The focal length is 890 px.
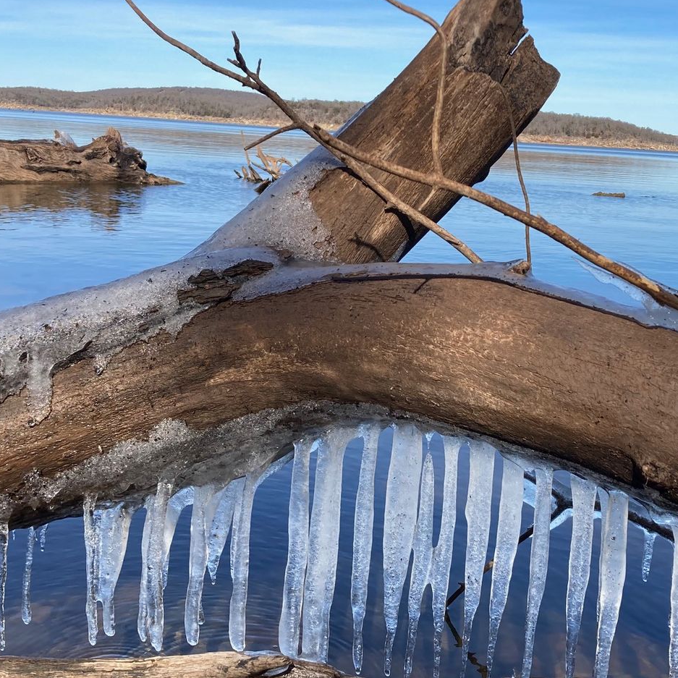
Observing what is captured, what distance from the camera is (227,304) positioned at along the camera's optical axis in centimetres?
241

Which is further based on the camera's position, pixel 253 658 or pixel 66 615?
pixel 66 615

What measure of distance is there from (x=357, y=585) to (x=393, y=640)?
3.91 feet

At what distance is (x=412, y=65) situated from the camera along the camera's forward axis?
295 centimetres

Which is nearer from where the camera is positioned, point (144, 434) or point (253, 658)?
point (144, 434)

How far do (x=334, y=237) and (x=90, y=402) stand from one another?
946 mm

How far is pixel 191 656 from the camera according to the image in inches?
126

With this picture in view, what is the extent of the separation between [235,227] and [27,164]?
22199 mm

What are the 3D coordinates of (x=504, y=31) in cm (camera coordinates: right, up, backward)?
(55, 103, -294)

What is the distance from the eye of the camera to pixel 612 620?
258 centimetres

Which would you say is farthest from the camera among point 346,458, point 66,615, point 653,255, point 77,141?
point 77,141

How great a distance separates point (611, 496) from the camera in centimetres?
232

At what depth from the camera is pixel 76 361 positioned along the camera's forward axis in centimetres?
237

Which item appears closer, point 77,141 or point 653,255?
point 653,255

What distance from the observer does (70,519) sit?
17.7 ft

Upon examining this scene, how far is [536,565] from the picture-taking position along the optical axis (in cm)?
266

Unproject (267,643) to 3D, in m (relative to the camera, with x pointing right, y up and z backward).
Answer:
(-0.32, -1.35, -3.97)

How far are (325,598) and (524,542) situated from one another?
257 centimetres

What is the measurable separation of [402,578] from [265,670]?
0.64 meters

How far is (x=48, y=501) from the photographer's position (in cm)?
248

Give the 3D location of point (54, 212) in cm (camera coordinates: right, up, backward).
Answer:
(-604, 270, -1920)

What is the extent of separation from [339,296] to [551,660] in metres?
2.42

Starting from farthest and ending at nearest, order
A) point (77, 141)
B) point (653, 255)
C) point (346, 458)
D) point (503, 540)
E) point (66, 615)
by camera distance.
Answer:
point (77, 141) > point (653, 255) > point (346, 458) > point (66, 615) > point (503, 540)
